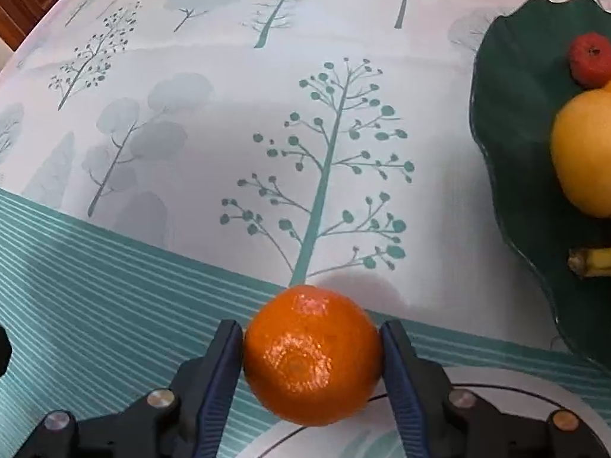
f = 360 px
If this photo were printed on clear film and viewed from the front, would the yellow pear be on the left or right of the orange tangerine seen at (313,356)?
right

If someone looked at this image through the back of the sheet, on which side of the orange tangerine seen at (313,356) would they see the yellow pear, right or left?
left

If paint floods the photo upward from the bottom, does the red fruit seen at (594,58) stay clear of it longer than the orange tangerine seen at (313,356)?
yes

